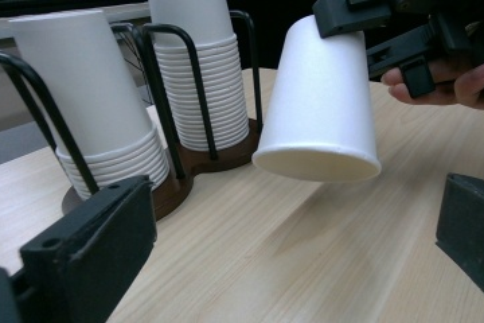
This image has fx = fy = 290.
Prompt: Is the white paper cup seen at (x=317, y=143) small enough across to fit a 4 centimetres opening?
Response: no

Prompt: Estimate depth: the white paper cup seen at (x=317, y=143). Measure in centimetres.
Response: 14.8 centimetres

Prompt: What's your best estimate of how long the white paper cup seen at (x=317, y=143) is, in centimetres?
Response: 9.2 centimetres

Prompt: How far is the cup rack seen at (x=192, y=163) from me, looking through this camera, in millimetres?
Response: 272 millimetres

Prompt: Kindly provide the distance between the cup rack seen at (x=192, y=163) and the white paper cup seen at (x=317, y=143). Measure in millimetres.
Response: 158 millimetres

